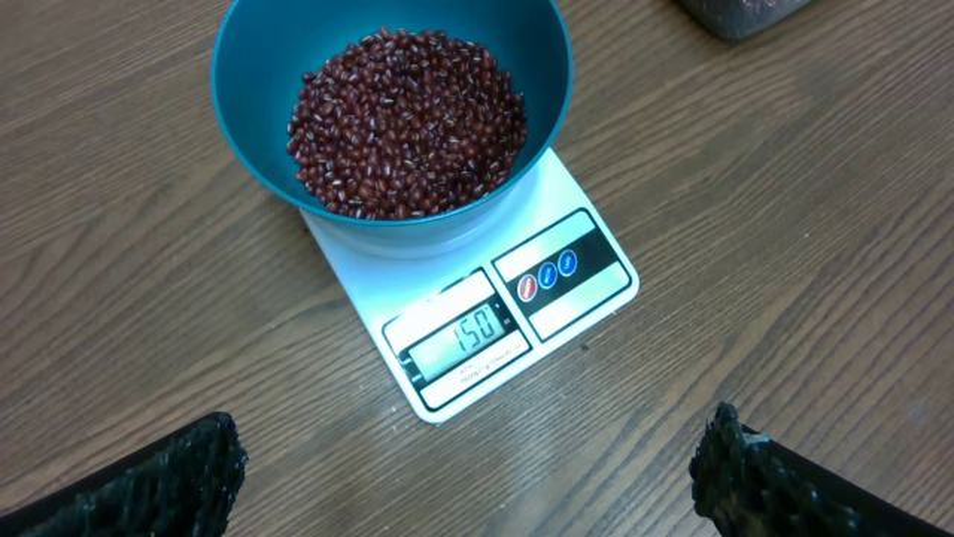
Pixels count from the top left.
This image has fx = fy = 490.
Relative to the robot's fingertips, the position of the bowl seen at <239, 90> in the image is higher.
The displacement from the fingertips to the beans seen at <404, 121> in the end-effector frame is 4.1 cm to the left, 2.8 cm up and 20.8 cm forward.
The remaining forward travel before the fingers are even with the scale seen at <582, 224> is 20.4 cm.
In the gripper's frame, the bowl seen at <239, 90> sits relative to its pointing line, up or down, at 4.8 cm up.
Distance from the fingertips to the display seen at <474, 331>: 18.0 cm.
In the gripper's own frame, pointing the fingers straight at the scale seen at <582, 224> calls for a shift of 6.2 cm to the right and 3.2 cm down.
